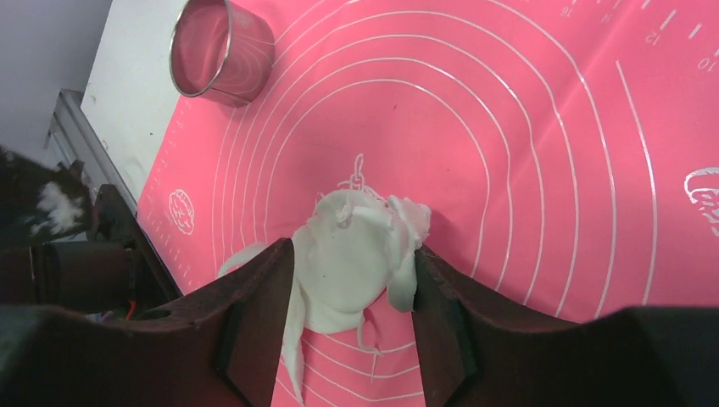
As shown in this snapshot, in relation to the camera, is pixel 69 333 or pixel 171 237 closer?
pixel 69 333

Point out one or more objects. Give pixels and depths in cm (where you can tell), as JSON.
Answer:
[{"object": "metal ring cutter", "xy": [222, 50]}, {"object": "pink mat", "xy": [543, 127], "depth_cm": 15.0}]

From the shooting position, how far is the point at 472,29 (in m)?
0.17

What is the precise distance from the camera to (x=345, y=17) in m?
0.21

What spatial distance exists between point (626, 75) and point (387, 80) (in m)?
0.10

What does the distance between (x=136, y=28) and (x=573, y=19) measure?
0.40 meters

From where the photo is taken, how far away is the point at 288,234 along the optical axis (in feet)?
0.76

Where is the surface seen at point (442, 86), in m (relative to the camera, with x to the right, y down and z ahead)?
(0.041, -0.056, 0.177)

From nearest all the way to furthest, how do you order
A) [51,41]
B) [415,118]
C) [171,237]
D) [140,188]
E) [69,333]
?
[69,333] → [415,118] → [171,237] → [140,188] → [51,41]

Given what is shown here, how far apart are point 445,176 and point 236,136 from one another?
0.16 m

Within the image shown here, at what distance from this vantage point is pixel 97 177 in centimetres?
40.5

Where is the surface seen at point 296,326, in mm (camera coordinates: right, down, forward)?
(-34, 71, 210)

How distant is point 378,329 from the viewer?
19.0 centimetres

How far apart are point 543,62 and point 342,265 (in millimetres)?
134

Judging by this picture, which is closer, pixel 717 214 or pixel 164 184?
pixel 717 214

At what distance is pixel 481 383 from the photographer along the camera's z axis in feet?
0.21

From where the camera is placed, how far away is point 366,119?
0.659ft

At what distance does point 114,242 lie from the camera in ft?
1.05
